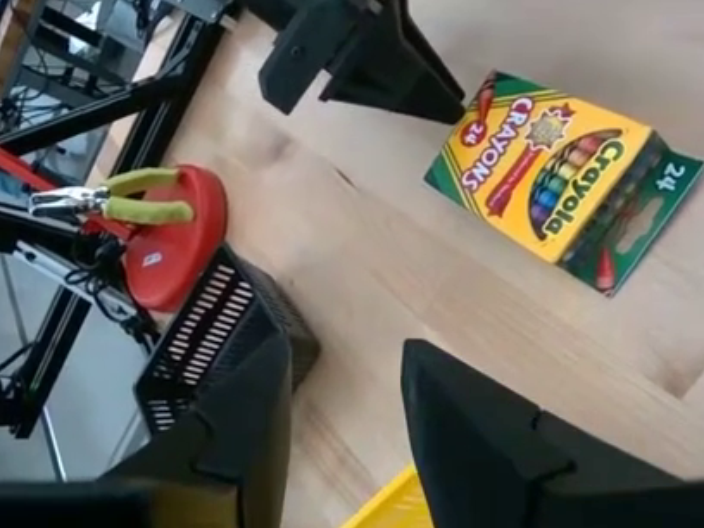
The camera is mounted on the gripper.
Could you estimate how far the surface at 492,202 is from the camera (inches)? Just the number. 11.6
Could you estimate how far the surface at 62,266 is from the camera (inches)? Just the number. 22.8
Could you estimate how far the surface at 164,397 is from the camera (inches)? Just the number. 17.4
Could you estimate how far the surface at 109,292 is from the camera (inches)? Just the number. 22.8
